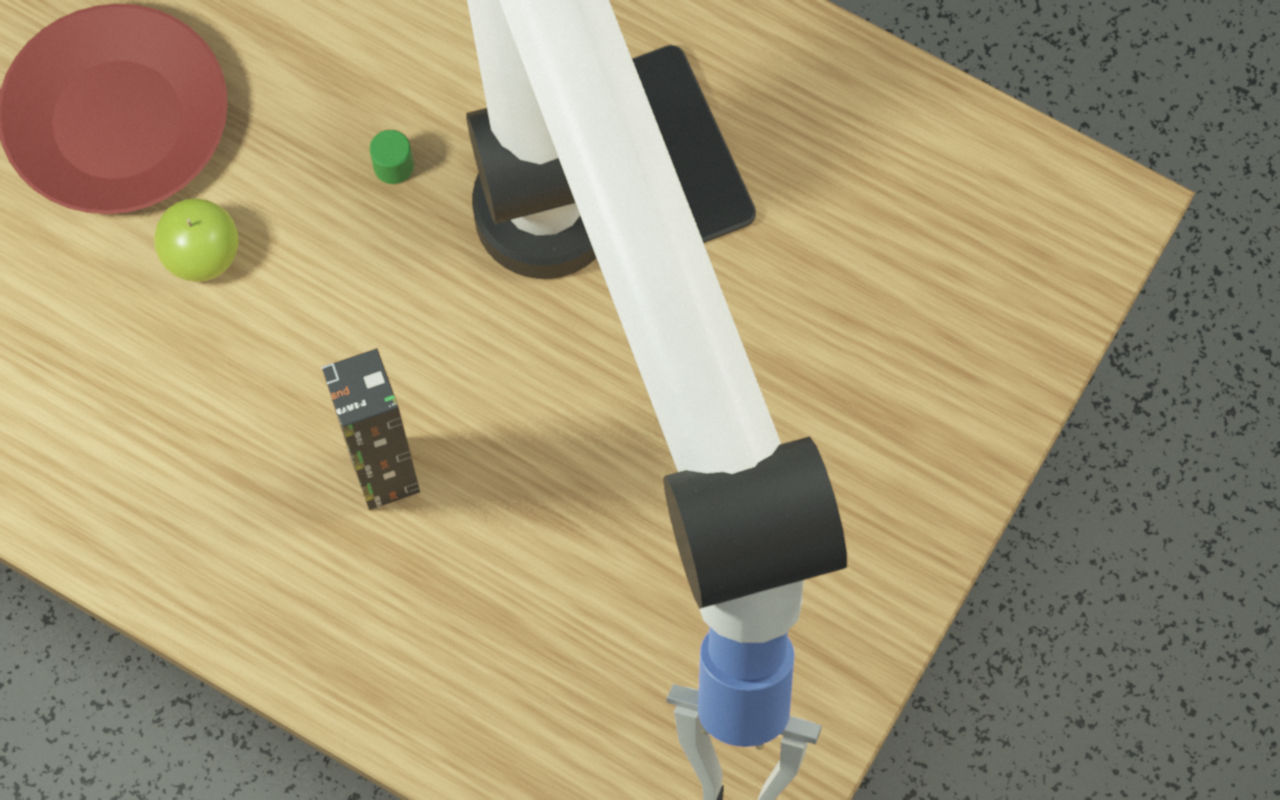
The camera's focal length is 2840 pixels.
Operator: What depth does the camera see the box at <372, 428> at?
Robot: 1.85 m.
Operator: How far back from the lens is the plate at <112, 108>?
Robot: 2.10 m.
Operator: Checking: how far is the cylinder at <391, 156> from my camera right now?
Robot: 2.06 m.
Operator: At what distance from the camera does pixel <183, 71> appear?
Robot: 2.10 m.
